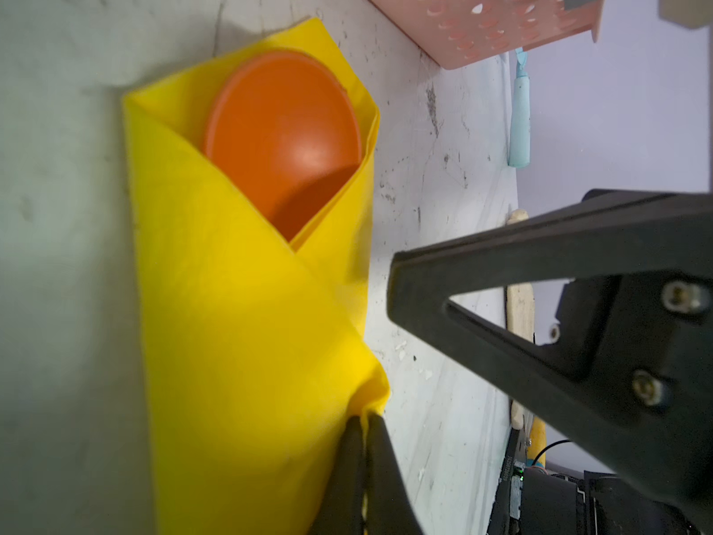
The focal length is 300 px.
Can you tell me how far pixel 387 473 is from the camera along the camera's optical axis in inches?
2.77

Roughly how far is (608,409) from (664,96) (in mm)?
552

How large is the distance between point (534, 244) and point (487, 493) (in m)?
0.290

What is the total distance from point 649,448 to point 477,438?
0.205m

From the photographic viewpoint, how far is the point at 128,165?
0.057m

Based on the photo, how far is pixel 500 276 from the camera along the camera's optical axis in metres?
0.073

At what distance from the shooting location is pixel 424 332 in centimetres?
8.3

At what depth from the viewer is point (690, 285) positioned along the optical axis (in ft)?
0.202

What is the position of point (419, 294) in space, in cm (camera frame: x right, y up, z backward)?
(1.7, -0.7, -8.0)

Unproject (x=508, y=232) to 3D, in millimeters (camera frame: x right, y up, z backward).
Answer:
(41, 9, -80)

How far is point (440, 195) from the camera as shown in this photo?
19.1 centimetres

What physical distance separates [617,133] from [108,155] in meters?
0.604

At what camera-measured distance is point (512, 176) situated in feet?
1.420

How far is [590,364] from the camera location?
87 millimetres

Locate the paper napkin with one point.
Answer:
(234, 324)

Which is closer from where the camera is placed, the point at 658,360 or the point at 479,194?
the point at 658,360

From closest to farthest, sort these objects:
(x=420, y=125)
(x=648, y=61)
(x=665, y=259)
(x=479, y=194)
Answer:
(x=665, y=259)
(x=420, y=125)
(x=479, y=194)
(x=648, y=61)
